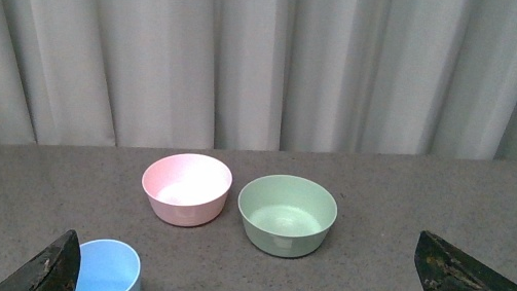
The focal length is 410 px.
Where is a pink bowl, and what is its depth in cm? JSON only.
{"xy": [186, 186], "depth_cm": 60.2}
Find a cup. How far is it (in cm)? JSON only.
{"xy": [119, 281], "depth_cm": 41.1}
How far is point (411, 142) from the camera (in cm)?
69.4
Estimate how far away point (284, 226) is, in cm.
53.1
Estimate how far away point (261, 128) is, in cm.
69.1
